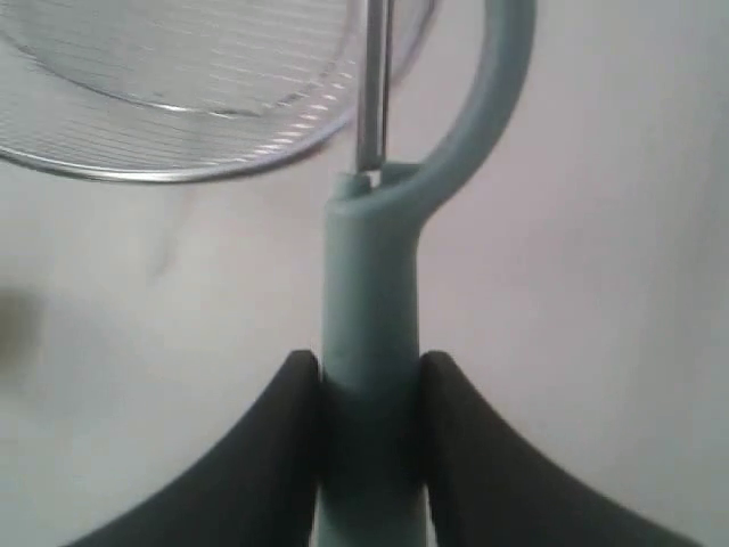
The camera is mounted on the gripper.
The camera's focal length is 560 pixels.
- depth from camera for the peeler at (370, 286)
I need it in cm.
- 10.5 cm, roughly.
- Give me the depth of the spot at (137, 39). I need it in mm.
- 291 mm from the camera.
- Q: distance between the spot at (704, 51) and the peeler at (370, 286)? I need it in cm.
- Best guess: 22.7 cm.
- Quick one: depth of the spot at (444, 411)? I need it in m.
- That's 0.089 m.
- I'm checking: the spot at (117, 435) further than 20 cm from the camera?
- yes
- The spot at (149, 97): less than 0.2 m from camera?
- no
